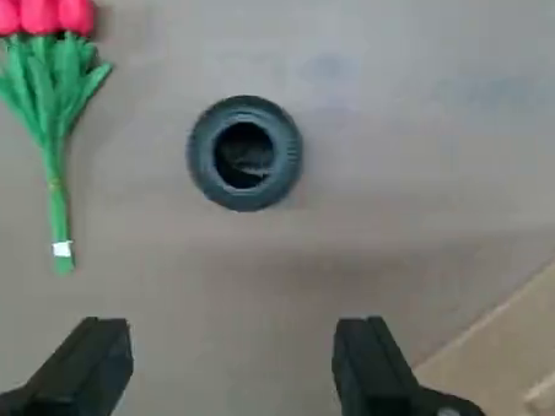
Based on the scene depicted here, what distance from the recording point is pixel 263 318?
60.8cm

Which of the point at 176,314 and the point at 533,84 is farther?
the point at 176,314

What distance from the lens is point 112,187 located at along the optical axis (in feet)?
1.89

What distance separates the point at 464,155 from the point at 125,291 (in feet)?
1.47

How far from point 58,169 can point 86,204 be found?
56 millimetres

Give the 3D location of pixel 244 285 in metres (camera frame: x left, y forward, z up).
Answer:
(0.041, 0.600, -0.096)

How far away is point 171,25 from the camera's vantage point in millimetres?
534

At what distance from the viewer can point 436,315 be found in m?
0.60

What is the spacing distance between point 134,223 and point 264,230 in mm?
161

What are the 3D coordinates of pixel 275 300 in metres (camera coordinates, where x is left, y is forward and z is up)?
(0.003, 0.603, -0.115)

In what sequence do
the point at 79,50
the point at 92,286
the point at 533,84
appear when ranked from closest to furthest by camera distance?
the point at 79,50
the point at 533,84
the point at 92,286

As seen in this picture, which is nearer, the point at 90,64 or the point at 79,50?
the point at 79,50

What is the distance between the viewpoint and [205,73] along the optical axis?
0.55 metres

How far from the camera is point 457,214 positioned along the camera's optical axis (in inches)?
22.66

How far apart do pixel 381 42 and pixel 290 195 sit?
0.678ft

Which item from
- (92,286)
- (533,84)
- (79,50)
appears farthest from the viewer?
(92,286)

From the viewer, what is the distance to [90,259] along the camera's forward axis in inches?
23.47

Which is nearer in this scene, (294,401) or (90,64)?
(90,64)

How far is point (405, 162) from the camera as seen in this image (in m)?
0.56

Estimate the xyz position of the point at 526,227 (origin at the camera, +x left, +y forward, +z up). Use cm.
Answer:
(-29.9, 57.8, -2.3)

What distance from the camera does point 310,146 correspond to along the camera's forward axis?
1.841 feet

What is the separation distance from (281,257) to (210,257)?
88 mm

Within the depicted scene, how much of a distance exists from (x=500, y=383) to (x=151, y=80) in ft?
1.65
